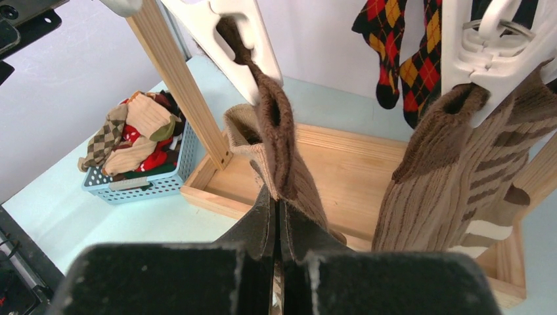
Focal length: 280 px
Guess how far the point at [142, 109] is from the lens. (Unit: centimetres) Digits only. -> 62.5
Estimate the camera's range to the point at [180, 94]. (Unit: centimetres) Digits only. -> 47.6
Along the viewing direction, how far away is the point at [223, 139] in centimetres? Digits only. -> 61.5
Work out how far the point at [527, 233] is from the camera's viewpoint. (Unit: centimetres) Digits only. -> 45.7
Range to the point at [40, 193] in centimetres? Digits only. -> 69.8
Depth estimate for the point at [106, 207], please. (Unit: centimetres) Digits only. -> 63.5
